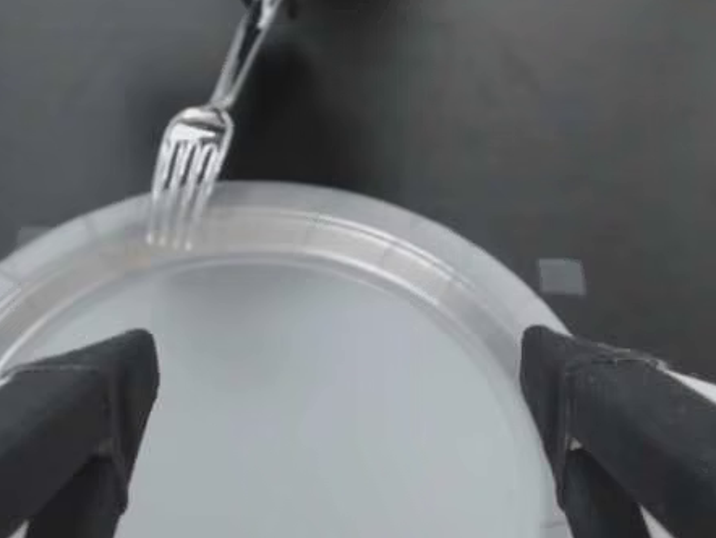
**Question:** How much distance separates the camera from pixel (360, 439)? Tell me briefly.
**Answer:** About 36.5 cm from the camera.

**Question:** the depth at pixel (689, 123)? Answer in a sentence.
**Answer:** I'd say 48.4 cm.

**Question:** What's the camera's distance to the fork? Tell me briefly.
**Answer:** 43.3 cm.

**Question:** Point to a plate, then give the depth in cm.
**Answer:** (332, 485), 35.3 cm

